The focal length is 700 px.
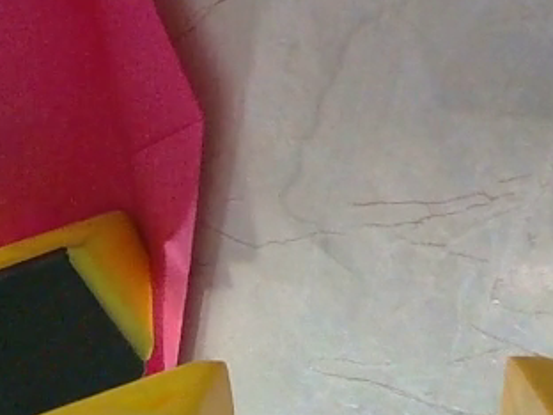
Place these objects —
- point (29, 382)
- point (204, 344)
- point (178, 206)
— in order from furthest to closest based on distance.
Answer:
1. point (204, 344)
2. point (178, 206)
3. point (29, 382)

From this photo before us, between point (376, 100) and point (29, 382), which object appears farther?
point (29, 382)

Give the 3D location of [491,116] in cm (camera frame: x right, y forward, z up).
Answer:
(3.4, 10.7, 1.4)

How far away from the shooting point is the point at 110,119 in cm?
17.6

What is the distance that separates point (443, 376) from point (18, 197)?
11.6 cm

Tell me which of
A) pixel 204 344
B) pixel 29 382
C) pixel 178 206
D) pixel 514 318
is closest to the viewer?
pixel 514 318

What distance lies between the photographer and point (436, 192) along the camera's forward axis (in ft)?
0.396

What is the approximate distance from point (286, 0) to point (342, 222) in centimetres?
4.5

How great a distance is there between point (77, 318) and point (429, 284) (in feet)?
0.257

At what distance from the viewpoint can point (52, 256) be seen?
157 millimetres

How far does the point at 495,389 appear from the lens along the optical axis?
0.129m

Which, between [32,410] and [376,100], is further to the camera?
[32,410]

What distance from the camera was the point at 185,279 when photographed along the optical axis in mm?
188

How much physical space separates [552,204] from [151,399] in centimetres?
6.5

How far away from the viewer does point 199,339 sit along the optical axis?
0.200m

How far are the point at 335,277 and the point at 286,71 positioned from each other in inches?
1.76

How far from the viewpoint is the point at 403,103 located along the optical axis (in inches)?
4.67

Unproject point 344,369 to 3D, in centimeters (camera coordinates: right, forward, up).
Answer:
(1.6, 15.9, -3.6)

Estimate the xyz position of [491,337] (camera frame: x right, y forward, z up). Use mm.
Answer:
(39, 125, -23)

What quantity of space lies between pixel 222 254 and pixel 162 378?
8.7 centimetres

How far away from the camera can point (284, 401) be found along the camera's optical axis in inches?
7.13

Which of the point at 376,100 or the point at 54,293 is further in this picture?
the point at 54,293

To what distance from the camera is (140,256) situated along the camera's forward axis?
0.186 m
